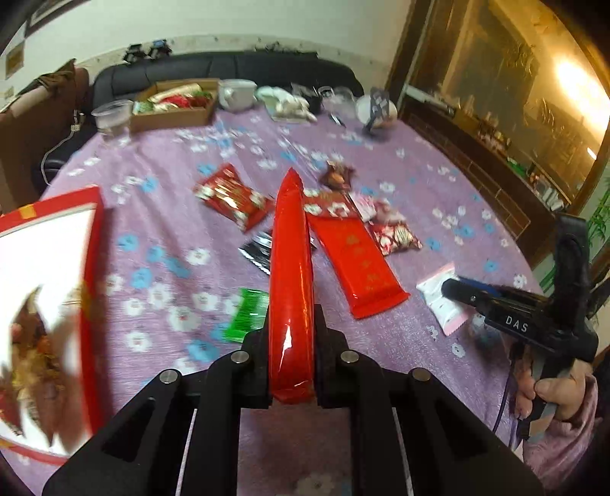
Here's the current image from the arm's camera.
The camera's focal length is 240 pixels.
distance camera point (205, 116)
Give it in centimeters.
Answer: approximately 35.2 centimeters
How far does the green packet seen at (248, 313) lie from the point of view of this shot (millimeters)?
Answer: approximately 164 millimeters
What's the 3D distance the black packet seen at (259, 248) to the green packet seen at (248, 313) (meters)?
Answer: approximately 0.057 meters
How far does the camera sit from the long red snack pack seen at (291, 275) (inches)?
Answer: approximately 3.5 inches
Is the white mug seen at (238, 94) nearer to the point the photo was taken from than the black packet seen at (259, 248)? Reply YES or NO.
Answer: NO
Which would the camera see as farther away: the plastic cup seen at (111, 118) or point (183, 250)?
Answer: the plastic cup seen at (111, 118)
